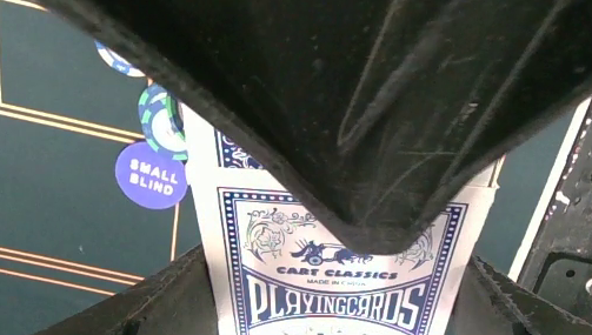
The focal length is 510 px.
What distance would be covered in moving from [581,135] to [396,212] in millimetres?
261

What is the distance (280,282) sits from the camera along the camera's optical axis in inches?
5.04

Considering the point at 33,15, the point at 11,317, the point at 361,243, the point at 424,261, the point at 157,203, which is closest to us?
the point at 361,243

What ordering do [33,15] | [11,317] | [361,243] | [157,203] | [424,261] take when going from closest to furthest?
1. [361,243]
2. [424,261]
3. [33,15]
4. [157,203]
5. [11,317]

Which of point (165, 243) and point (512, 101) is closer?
point (512, 101)

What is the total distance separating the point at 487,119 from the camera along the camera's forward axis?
0.066 metres

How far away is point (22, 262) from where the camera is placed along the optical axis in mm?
386

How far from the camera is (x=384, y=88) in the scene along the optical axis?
0.207 feet

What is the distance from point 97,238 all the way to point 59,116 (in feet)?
0.286

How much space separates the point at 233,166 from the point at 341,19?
0.183 ft

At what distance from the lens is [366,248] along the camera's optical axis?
0.089 metres

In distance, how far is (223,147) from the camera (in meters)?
0.104

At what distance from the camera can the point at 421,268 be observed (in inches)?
4.71

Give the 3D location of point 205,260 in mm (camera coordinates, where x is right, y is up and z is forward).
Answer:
(-22, -23, 127)

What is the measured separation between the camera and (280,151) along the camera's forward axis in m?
0.068

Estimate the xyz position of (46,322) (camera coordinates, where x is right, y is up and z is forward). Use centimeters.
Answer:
(-18.6, -11.7, 40.6)

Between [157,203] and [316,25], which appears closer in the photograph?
[316,25]

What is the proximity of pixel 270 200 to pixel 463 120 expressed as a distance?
0.176ft

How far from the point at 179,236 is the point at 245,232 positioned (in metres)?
0.252

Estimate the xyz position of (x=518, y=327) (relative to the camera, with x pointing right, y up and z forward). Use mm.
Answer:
(37, -27, 80)

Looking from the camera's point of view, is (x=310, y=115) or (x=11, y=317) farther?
(x=11, y=317)

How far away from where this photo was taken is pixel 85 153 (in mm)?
344

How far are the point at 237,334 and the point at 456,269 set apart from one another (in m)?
0.064
